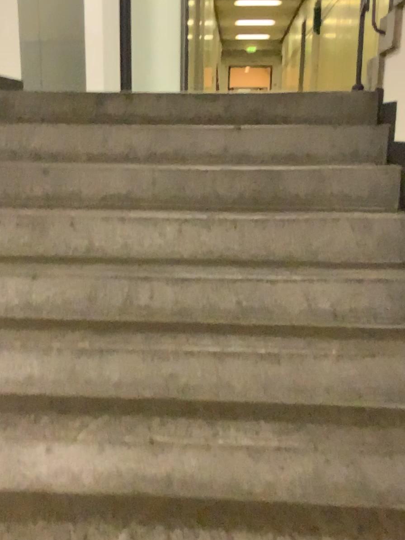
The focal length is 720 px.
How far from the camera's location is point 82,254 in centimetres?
266

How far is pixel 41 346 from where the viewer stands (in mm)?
2260

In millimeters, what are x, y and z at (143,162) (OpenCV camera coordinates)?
(-246, -446, 3006)

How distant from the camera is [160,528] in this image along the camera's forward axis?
1.75m

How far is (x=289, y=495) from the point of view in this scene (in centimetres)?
186

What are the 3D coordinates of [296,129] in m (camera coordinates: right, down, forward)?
(0.42, -0.63, 3.26)

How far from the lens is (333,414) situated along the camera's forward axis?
2.07 m

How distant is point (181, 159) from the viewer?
10.0ft

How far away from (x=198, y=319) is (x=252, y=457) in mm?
603

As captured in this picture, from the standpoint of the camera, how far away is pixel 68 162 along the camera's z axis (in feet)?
9.84

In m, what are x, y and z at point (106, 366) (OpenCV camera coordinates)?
(-0.29, 0.29, 2.14)

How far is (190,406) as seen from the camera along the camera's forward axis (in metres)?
2.09

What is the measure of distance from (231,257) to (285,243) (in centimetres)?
20

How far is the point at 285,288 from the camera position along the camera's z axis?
7.99ft
